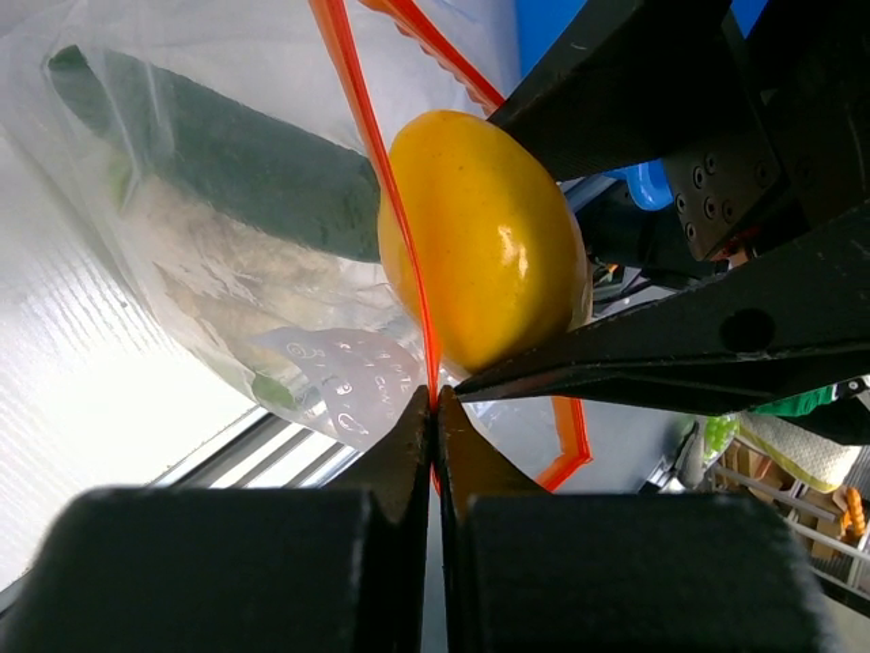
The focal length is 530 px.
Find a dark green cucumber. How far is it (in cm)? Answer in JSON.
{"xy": [212, 162], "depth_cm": 29.2}
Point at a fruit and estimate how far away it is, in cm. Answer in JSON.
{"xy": [491, 221], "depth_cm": 12.6}
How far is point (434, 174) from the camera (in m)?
0.133
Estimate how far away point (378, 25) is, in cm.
34.8
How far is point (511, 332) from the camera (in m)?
0.134
